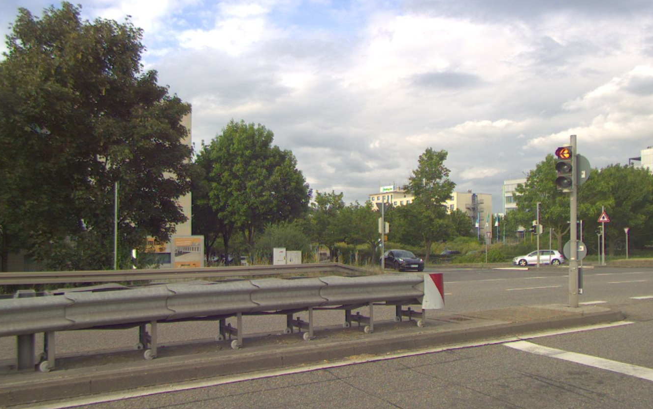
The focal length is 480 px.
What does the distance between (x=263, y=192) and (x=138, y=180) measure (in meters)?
22.7

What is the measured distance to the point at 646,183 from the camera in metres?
53.6

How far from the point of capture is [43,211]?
15.4m

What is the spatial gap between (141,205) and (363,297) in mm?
12479

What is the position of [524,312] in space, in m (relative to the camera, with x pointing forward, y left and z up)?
(8.52, -3.37, -1.77)

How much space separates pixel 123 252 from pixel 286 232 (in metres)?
19.6

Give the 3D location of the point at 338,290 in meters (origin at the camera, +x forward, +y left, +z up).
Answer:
(6.32, -0.15, -1.08)

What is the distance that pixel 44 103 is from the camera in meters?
13.5

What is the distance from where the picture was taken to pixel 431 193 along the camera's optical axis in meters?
61.9

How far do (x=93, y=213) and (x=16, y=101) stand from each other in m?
4.14

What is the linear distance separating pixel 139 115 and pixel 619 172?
5621cm

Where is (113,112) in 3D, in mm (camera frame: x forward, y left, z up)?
(17630, 7922, 3270)

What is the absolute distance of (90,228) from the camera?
16.0m

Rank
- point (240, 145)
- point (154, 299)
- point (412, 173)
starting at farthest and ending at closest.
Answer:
point (412, 173)
point (240, 145)
point (154, 299)

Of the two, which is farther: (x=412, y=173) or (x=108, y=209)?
(x=412, y=173)

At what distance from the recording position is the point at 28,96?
13585 mm

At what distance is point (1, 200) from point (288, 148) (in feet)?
99.0

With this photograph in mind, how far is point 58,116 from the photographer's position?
14466 millimetres

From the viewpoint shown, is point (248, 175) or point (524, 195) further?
point (524, 195)

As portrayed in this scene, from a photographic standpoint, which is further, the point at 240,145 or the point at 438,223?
the point at 438,223

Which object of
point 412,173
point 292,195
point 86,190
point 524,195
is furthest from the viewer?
point 412,173

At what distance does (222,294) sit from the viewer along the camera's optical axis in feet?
17.9

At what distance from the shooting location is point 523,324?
776 centimetres
